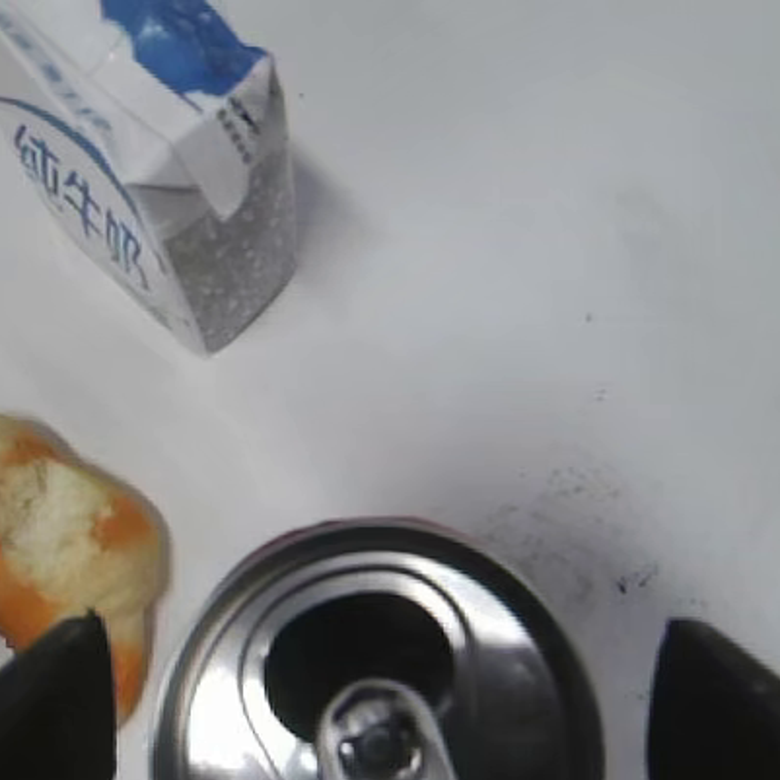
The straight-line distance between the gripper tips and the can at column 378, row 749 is 1.2 cm.
